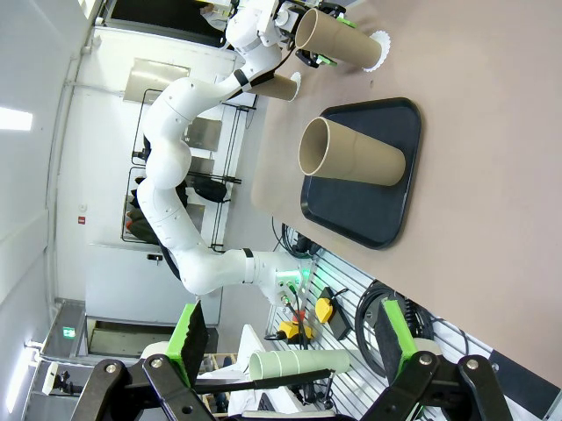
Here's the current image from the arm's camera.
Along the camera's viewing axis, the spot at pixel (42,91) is 2.5 m out.
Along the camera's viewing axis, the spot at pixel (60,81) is 2.9 m out.
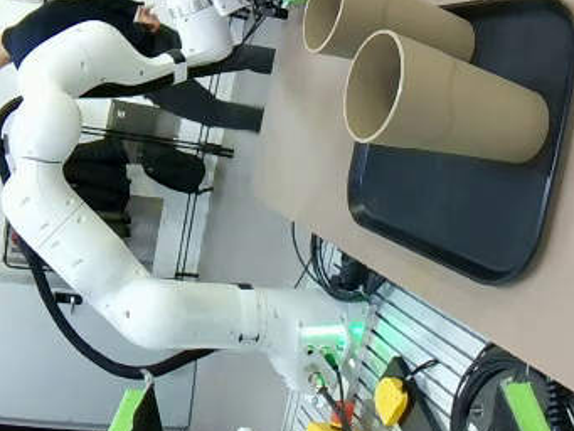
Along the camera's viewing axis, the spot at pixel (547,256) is 0.5 m out.
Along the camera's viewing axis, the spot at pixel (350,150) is 0.8 m out.
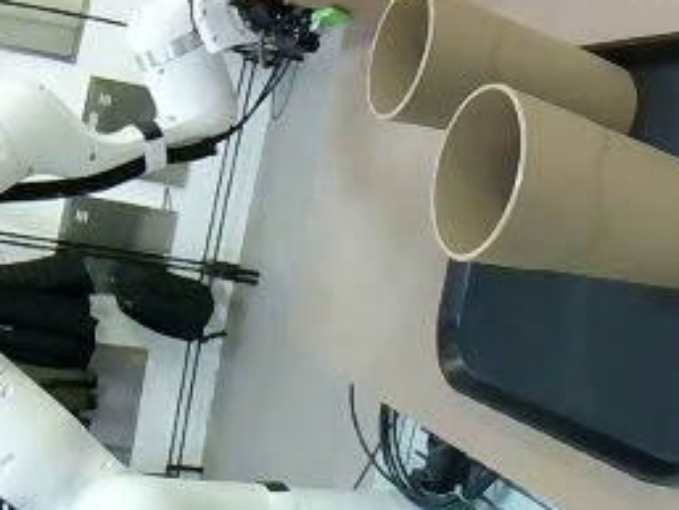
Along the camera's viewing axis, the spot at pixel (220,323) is 4.5 m out.
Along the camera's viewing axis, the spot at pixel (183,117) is 1.1 m out.
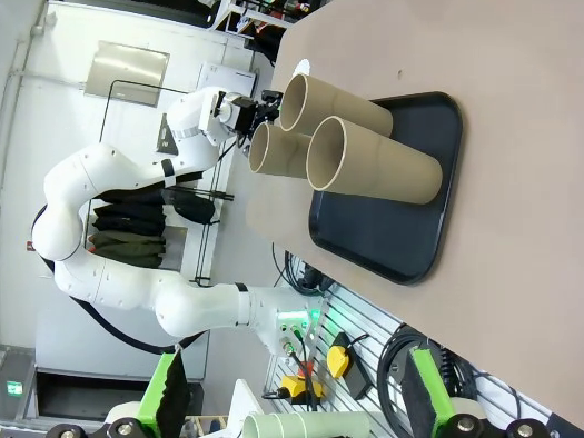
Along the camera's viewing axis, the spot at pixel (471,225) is 0.4 m out.
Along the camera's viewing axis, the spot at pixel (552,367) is 0.3 m out.
